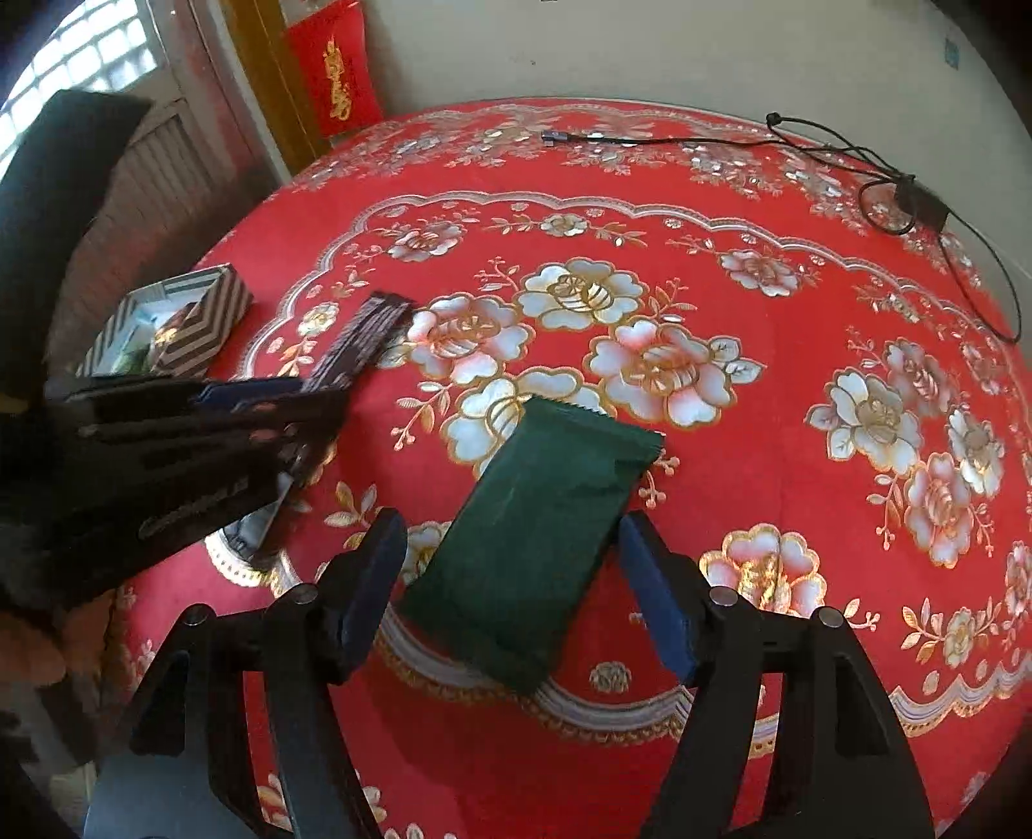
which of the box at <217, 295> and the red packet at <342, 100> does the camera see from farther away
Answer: Farther: the red packet
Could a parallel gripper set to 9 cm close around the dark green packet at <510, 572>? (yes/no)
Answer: Yes
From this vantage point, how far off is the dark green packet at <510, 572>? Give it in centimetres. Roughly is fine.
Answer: Close to 11 cm.
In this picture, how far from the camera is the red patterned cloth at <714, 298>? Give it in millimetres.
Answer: The depth is 170 mm.
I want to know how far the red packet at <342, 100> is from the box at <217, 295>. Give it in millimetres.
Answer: Roughly 522 mm in a straight line.
